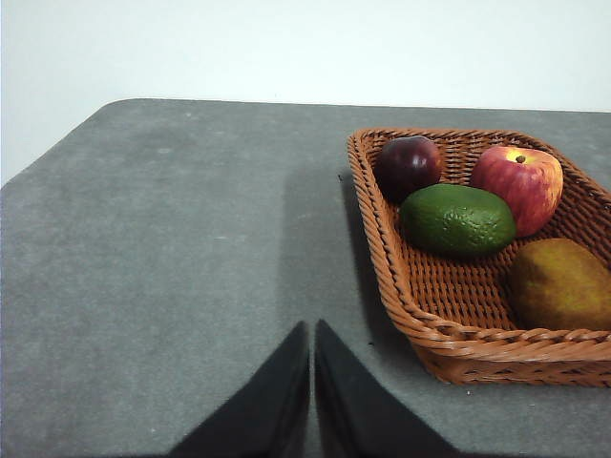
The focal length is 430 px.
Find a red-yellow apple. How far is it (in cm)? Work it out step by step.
Location: (518, 184)
Endpoints: (492, 147), (552, 215)
Span in pixels = √((552 − 492)² + (215 − 147)²) = 91 px
Physical span ≈ 7.2 cm
Distance from the camera = focal length × physical span ÷ span in pixels = 430 × 7.2 ÷ 91 = 34.0 cm
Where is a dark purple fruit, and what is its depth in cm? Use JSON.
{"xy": [407, 165], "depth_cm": 37.8}
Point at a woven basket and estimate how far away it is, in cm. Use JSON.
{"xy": [448, 329], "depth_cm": 20.4}
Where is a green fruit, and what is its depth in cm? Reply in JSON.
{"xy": [457, 219], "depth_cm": 31.0}
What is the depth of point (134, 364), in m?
0.254
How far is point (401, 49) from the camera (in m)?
0.668
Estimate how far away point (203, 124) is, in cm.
60.2
